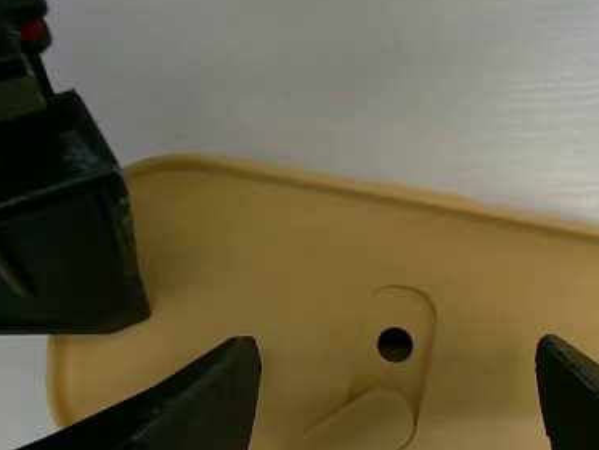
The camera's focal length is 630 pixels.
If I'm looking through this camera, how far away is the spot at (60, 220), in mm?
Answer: 129 mm
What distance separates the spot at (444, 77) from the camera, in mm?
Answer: 201 mm
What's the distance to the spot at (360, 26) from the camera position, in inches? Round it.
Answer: 8 in
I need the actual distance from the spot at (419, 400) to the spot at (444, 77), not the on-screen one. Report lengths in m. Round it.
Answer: 0.10 m
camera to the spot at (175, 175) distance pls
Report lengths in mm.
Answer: 188 mm
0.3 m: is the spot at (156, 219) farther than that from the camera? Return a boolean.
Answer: false
